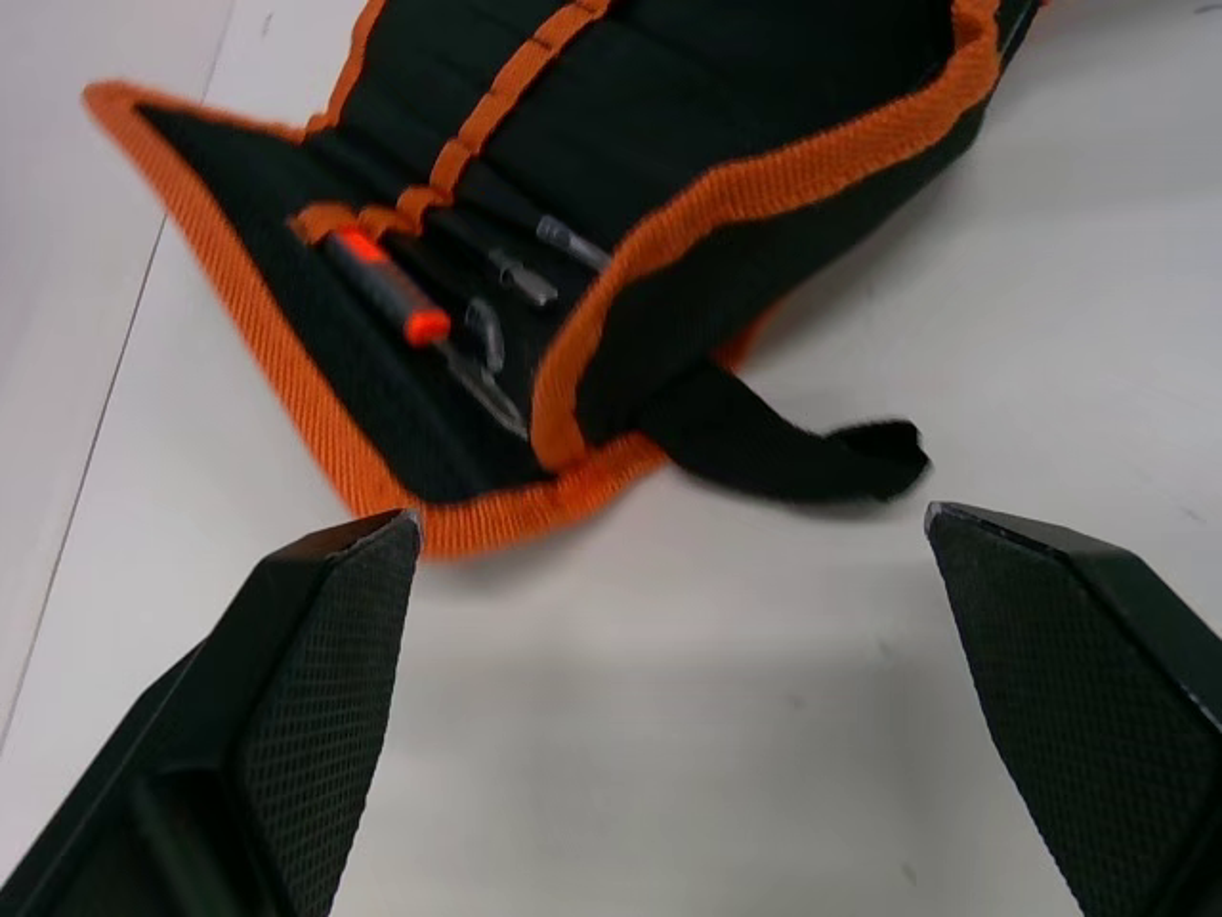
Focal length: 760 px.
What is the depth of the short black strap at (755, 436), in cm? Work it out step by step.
True size ≈ 4.9 cm
Edge pixels: (650, 406), (914, 483)
Size in the image = √((914 - 650)² + (483 - 406)²) = 275 px
Depth = focal length × true size / size in the image = 760 × 4.9 / 275 = 13.5 cm
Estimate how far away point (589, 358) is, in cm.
12.5
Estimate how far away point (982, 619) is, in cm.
8.9
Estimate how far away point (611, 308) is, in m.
0.120
